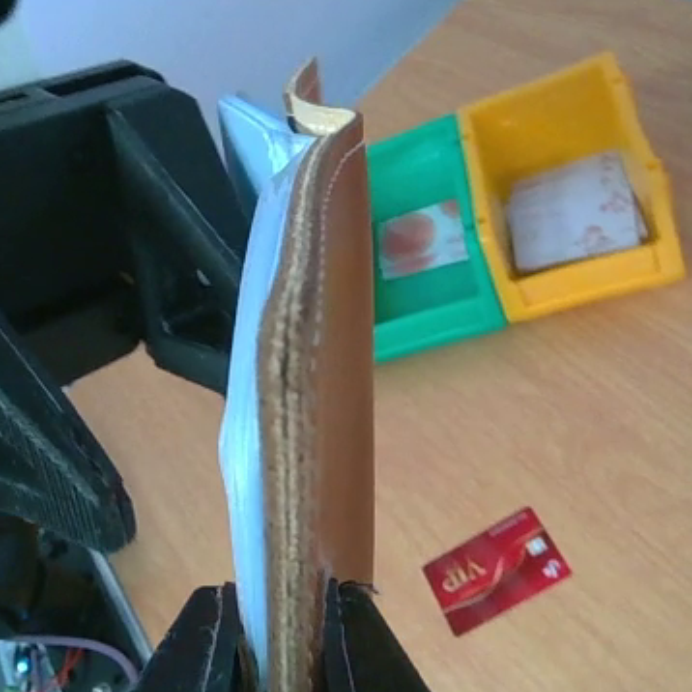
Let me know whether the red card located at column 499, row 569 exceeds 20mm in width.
Yep.
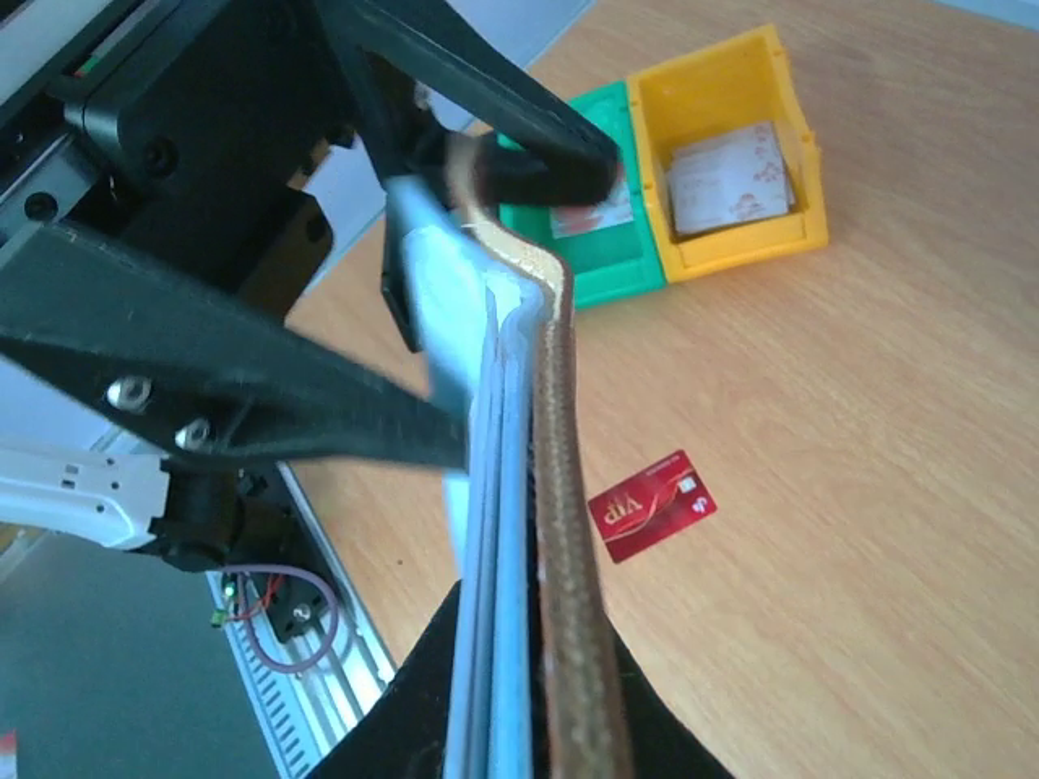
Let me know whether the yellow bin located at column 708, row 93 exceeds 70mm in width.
Yep.
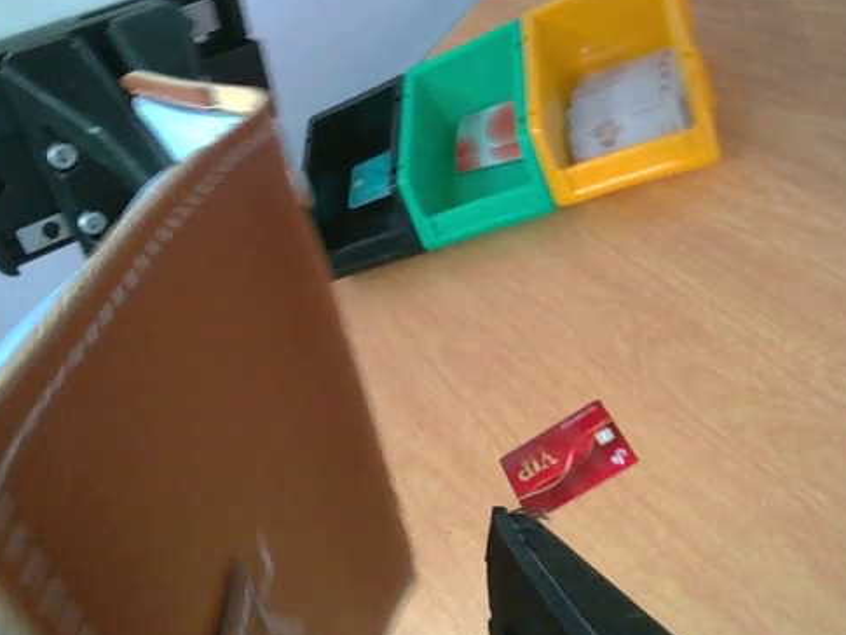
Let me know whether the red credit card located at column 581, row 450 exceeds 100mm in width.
Nope.
